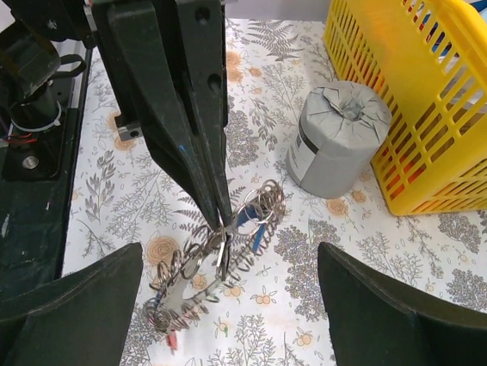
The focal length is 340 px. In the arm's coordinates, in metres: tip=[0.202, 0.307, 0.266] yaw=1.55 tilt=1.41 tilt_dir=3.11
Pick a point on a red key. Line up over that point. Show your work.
Red key: at (170, 340)
Going straight down, the gripper lands at: (206, 343)
Error right in the picture ≈ -0.039 m
Error up in the picture ≈ 0.002 m
Picture right, in the arm's axes = (cos(yaw), sin(yaw)) = (cos(1.55), sin(1.55)) = (0.021, 1.000)
Picture up, in the arm's axes = (-sin(yaw), cos(yaw)) = (-1.000, 0.021)
Move = error right × picture right + error up × picture up = -0.039 × (0.021, 1.000) + 0.002 × (-1.000, 0.021) = (-0.003, -0.039) m
Goal = tip + move = (0.202, 0.307) + (-0.003, -0.039) = (0.199, 0.268) m
Distance to move = √((-0.003)² + (-0.039)²) = 0.039 m
Lined up already (within 0.02 m)? 0.039 ≥ 0.02, so no
